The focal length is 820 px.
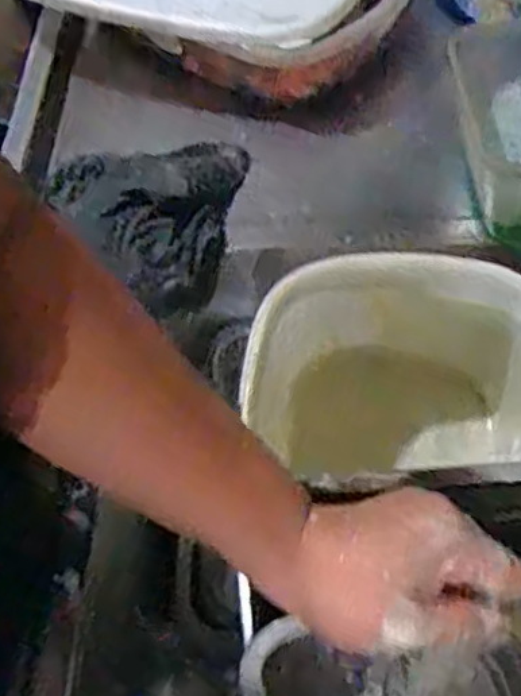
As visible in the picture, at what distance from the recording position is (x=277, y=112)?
0.76 meters

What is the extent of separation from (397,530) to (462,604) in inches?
1.99

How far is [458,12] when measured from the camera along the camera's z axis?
783 mm

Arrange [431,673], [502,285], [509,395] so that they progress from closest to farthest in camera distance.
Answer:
1. [431,673]
2. [502,285]
3. [509,395]

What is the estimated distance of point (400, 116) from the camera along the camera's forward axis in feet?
2.46

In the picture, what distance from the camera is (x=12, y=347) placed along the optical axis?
0.39 meters

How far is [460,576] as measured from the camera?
1.304 ft

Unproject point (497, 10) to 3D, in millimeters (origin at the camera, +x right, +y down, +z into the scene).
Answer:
(225, -322, 754)

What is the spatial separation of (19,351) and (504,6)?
591 mm

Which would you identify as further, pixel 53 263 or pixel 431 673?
pixel 431 673

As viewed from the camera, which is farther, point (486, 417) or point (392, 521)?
point (486, 417)

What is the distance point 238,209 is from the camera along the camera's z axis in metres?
0.69

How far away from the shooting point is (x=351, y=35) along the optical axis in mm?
710

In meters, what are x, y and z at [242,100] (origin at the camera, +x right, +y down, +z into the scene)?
(-0.017, -0.234, 0.770)

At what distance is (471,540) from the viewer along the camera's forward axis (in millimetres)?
396

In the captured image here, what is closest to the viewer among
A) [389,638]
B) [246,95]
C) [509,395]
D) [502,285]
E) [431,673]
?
[389,638]

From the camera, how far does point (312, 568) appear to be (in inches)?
15.61

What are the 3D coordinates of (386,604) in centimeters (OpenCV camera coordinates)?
(5.9, 12.0, 38.6)

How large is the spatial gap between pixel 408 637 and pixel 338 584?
0.133 ft

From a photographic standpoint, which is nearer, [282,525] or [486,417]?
[282,525]

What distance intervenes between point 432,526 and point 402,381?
34.7cm

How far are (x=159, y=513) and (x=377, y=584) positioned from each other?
0.11 m
